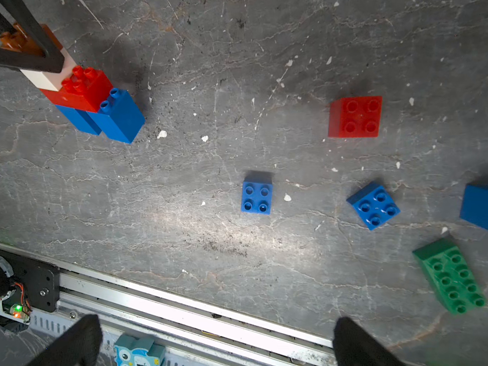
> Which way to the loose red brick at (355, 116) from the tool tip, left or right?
right
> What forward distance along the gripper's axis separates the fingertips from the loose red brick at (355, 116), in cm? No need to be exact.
15
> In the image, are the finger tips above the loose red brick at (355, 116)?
no
